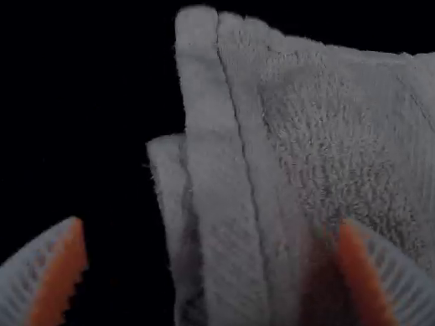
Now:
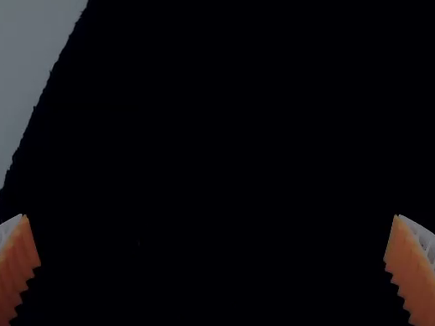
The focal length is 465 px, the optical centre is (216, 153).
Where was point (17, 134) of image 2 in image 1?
out of view
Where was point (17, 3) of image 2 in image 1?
out of view
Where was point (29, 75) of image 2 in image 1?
out of view
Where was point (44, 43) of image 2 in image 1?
out of view
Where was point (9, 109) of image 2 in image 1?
out of view
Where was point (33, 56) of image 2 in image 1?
out of view
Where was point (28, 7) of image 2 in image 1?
out of view
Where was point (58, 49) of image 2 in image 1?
out of view
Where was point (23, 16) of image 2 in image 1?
out of view
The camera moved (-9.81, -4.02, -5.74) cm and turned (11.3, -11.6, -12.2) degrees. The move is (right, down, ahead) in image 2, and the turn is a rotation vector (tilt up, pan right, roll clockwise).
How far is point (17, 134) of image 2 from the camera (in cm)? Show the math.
In image 1: out of view, so can't triangulate
Depth by eye ≈ 31.4 cm
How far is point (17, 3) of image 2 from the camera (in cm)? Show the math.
In image 1: out of view, so can't triangulate
Depth by eye ≈ 41.7 cm
